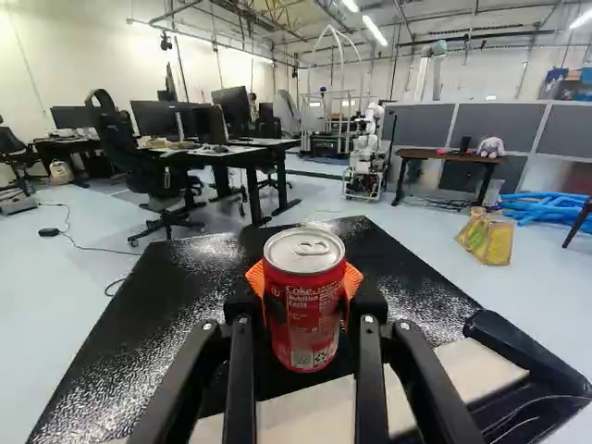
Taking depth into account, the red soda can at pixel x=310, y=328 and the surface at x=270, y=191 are 3.4 m apart.
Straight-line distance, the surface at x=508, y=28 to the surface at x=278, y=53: 5.9 m.
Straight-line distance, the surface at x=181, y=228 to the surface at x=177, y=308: 2.3 m.
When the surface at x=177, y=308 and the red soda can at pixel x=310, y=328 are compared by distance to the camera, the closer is the red soda can at pixel x=310, y=328.
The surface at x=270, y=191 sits 3.5 m from the camera.
